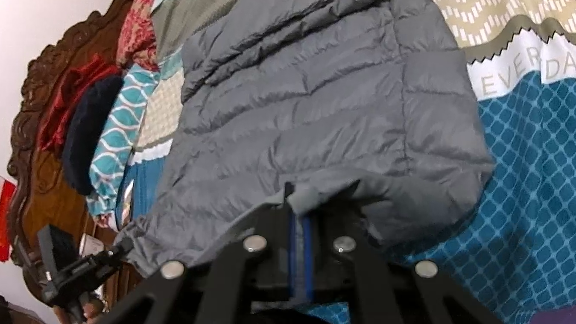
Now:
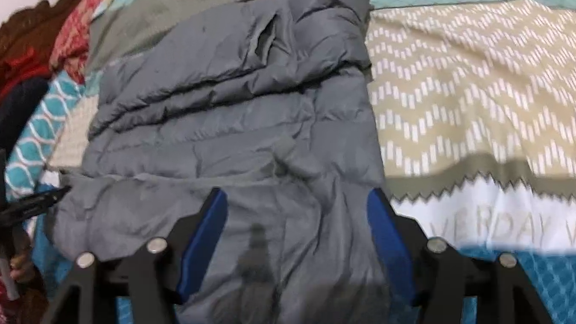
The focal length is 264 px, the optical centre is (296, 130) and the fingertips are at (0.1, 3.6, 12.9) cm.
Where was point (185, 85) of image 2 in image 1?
[275, 24]
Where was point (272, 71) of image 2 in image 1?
out of view
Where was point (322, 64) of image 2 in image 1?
out of view
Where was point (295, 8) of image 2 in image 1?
out of view
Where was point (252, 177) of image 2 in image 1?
[358, 69]
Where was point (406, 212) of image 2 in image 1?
[478, 70]
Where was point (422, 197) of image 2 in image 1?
[487, 58]
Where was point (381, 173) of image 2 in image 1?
[454, 41]
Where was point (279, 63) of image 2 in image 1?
out of view
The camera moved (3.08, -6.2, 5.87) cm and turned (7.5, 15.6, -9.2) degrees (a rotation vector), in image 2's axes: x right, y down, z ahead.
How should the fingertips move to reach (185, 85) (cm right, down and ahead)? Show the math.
Match in image 1: (275, 24)
Lens distortion: too large to triangulate
Estimated depth ≈ 30.9 cm
Right of the camera ≈ -14.1 cm
Down from the camera ≈ -5.8 cm
From the fingertips = (right, down, depth) - fingertips = (-14.1, -5.8, 30.9) - (0.1, 3.6, 12.9) = (-14.2, -9.4, 18.0) cm
If I closed now, would that point be between the fingertips? no
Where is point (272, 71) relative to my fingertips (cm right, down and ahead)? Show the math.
Match in image 1: out of view, so can't triangulate
Estimated depth ≈ 26.7 cm
Right of the camera ≈ -2.5 cm
Down from the camera ≈ -6.1 cm
From the fingertips = (right, down, depth) - fingertips = (-2.5, -6.1, 26.7) - (0.1, 3.6, 12.9) = (-2.6, -9.7, 13.8) cm
If I closed now, would that point be between the fingertips? no
